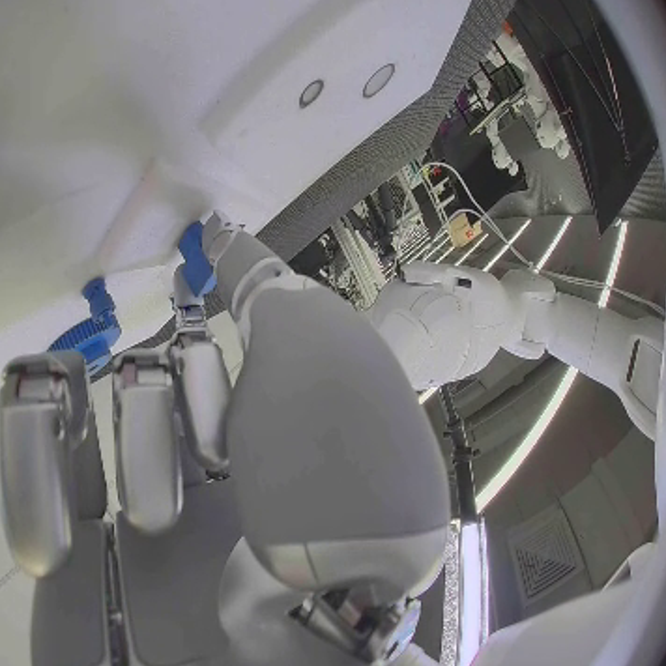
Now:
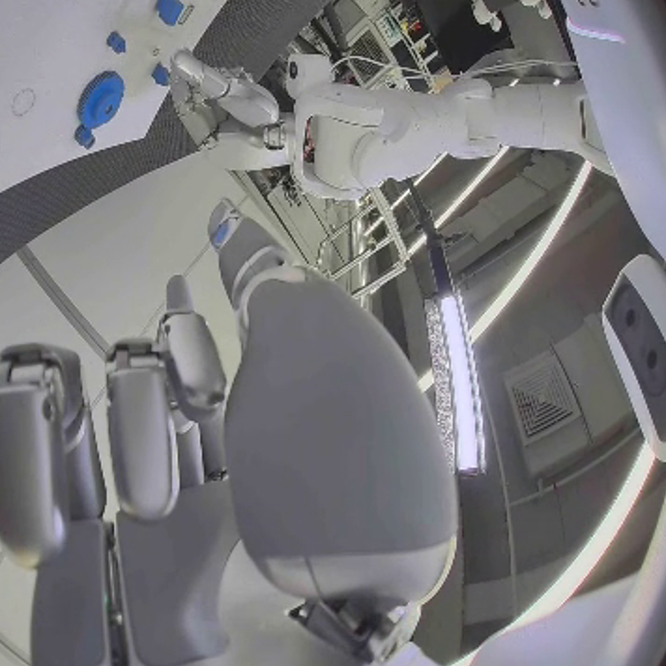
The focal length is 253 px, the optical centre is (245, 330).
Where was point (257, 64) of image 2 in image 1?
[300, 243]
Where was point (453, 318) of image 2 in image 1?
[472, 548]
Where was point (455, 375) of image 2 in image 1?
[466, 609]
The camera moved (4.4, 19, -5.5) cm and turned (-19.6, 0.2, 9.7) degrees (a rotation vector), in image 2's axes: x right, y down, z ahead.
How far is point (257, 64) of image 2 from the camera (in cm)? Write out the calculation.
Match in image 1: (300, 243)
Lens distortion: too large to triangulate
Depth ≈ 48.0 cm
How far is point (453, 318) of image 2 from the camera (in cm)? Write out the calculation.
Match in image 1: (472, 548)
Lens distortion: too large to triangulate
Depth ≈ 50.7 cm
